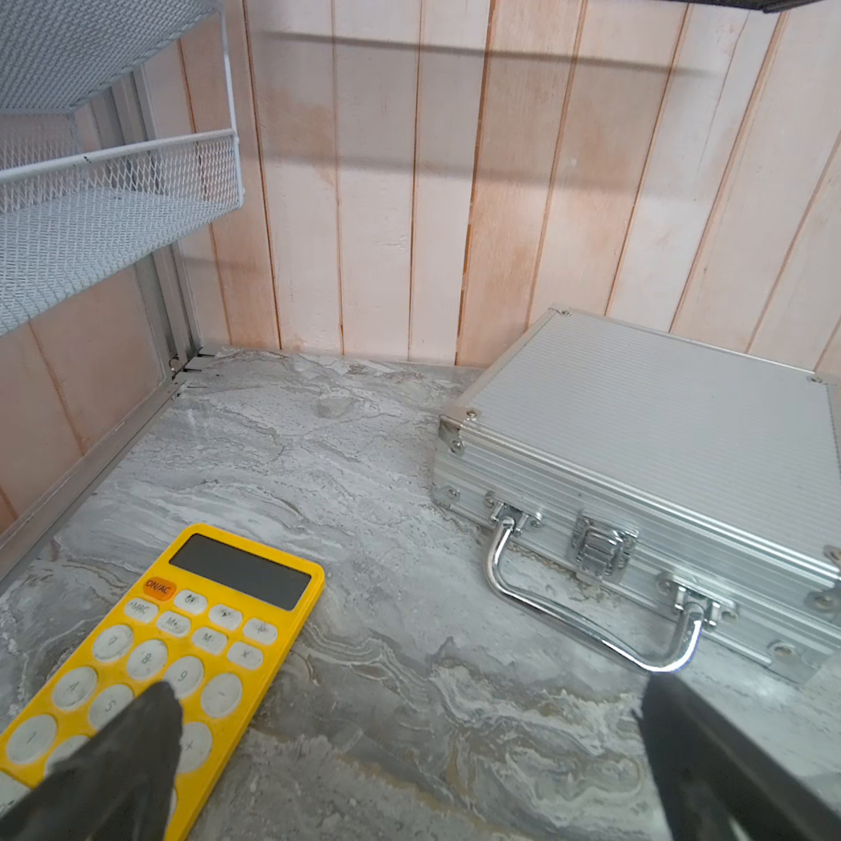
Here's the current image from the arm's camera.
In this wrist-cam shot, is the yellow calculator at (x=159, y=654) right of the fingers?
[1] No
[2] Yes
[1] No
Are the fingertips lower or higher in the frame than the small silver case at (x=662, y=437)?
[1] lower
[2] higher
[1] lower
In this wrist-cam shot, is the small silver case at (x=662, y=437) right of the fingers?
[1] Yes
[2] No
[1] Yes
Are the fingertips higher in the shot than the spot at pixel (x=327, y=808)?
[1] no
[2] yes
[2] yes
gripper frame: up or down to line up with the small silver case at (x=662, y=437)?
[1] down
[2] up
[1] down
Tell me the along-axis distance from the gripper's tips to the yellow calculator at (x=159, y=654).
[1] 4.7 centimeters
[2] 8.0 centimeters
[2] 8.0 centimeters
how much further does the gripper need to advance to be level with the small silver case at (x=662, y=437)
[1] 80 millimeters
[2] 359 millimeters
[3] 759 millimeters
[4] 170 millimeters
[4] 170 millimeters
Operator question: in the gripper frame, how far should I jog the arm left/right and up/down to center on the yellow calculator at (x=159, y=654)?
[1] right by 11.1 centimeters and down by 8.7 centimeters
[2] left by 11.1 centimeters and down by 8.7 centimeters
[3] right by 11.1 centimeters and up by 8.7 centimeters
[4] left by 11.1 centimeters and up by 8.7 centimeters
[2] left by 11.1 centimeters and down by 8.7 centimeters
